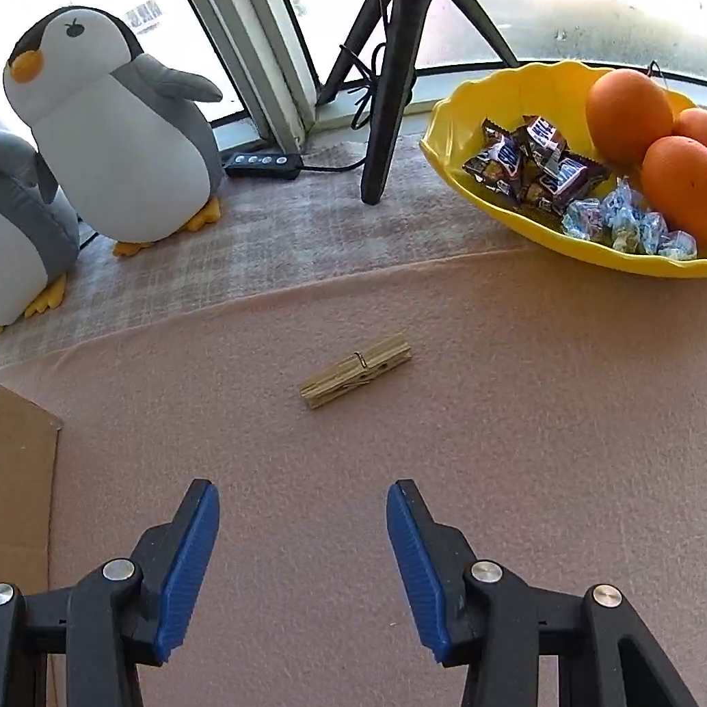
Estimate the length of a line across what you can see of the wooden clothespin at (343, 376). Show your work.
Actual size: about 5.9 cm
Opposite edges: (304, 399), (407, 342)
Size in the image = sqrt((407 - 304)^2 + (399 - 342)^2) = 118 px
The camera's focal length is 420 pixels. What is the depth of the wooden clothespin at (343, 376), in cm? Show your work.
Depth = focal length * actual size / size in the image = 420 * 5.9 / 118 = 21.0 cm
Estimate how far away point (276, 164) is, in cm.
30.9
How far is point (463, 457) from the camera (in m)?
0.18
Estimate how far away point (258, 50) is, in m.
0.24
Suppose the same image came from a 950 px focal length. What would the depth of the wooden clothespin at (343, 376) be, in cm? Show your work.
Depth = focal length * actual size / size in the image = 950 * 5.9 / 118 = 47.5 cm
